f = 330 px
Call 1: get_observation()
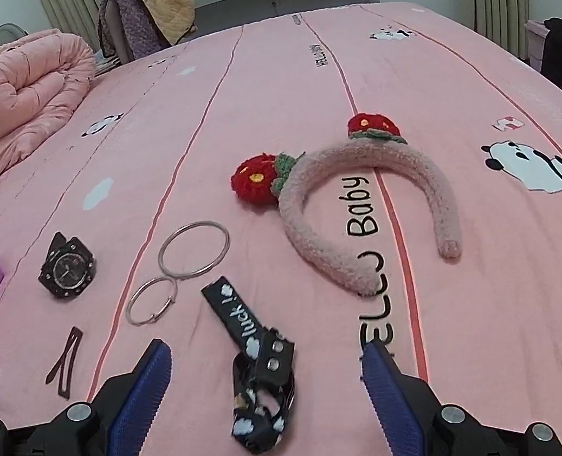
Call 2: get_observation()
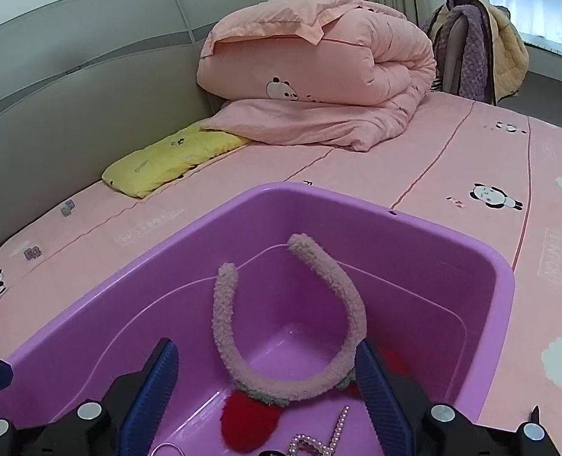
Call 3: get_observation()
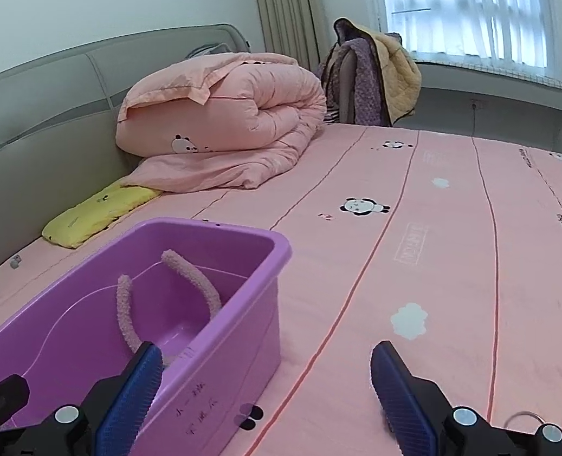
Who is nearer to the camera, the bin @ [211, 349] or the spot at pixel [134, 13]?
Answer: The bin @ [211, 349]
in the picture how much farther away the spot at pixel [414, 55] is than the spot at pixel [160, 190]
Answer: Around 122.2 centimeters
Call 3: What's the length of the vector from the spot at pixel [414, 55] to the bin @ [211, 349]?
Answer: Around 282.4 centimeters
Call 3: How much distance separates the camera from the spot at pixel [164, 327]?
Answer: Around 50.1 centimeters
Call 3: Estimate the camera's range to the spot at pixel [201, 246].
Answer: Around 44.4 centimeters
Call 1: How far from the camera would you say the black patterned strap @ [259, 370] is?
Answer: Around 19.0 centimeters
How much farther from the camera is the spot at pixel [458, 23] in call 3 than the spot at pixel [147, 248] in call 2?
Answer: 147.3 centimeters
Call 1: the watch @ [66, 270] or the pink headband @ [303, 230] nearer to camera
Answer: The pink headband
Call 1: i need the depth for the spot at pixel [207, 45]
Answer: Around 112.5 centimeters
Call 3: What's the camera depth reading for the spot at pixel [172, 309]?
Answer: Around 51.0 centimeters
